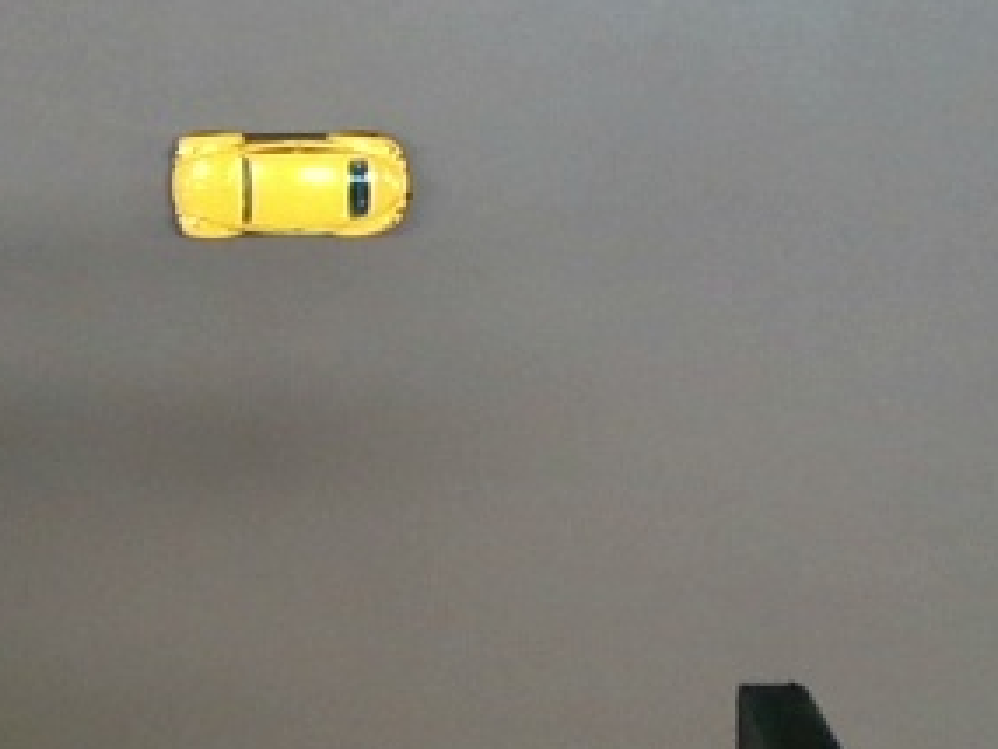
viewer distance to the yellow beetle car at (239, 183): 591 mm
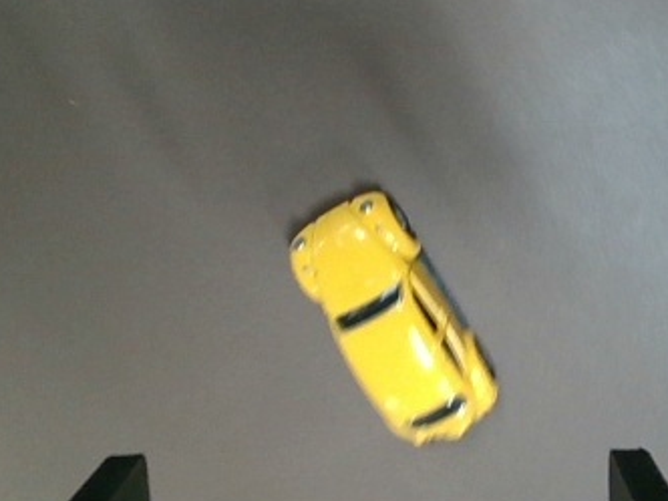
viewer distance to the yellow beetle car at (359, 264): 280 mm
